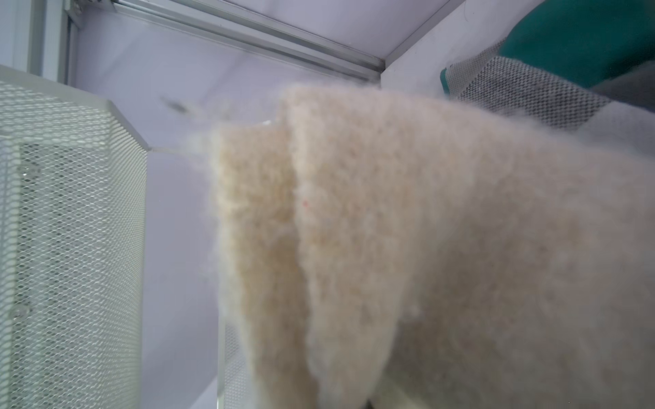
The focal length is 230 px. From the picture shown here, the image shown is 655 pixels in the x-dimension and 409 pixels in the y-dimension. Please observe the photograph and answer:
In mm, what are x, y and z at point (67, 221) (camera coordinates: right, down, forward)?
(-149, 11, 132)

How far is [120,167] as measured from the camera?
16.0cm

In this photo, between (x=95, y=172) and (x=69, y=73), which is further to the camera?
(x=69, y=73)

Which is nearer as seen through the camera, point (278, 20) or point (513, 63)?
point (513, 63)

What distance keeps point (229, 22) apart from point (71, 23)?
15.7cm

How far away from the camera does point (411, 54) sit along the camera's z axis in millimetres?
324

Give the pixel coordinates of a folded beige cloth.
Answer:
(425,248)

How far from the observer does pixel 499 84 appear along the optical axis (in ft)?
0.416

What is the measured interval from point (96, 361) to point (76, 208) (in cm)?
8.9

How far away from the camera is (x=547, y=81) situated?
0.108 m

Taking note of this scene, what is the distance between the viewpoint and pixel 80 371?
5.23 inches

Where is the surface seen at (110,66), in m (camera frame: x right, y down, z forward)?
(-0.237, -0.140, 0.253)

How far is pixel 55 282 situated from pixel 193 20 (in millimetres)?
295

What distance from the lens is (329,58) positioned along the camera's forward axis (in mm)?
356

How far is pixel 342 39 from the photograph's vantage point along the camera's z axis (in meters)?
0.337

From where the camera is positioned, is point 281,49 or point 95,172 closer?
point 95,172

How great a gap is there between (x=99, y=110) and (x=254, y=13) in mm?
239

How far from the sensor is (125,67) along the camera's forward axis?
0.852 ft
